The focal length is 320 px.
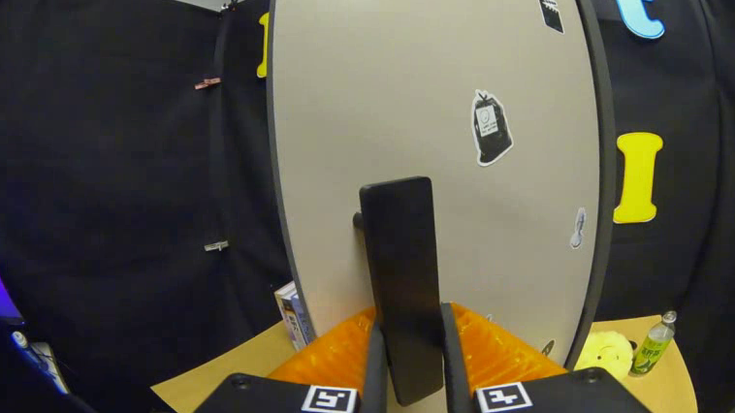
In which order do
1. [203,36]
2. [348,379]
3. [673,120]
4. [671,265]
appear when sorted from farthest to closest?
[203,36] > [671,265] > [673,120] > [348,379]

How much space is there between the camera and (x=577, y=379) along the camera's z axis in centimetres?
6.3

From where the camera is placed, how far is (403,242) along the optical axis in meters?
0.116

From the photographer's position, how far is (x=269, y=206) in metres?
1.016

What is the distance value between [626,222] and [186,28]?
158.7cm

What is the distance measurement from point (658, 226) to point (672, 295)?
1.111ft

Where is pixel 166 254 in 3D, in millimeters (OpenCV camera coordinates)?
(-669, 199, 888)

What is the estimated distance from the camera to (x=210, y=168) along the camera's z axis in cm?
100.6

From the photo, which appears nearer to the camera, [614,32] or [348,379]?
[348,379]

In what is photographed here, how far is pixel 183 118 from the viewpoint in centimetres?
89.6

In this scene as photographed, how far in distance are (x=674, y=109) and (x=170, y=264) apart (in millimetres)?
1631

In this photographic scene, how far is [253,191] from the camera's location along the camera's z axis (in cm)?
101.8

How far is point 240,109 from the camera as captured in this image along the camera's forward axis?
3.117 ft

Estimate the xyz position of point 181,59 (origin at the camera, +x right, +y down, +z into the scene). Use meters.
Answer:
(-0.658, -0.529, 0.832)

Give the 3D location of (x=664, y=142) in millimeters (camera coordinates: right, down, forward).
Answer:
(810, -178, 571)

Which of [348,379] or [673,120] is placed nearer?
[348,379]

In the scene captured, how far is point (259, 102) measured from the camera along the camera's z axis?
3.042ft

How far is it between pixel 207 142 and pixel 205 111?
12.2 cm

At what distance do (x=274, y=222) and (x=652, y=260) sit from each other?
1.225m

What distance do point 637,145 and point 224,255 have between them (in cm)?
137.4

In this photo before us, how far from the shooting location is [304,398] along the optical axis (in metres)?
0.070

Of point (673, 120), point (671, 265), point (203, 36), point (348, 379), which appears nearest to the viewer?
point (348, 379)

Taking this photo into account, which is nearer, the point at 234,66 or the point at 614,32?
the point at 614,32
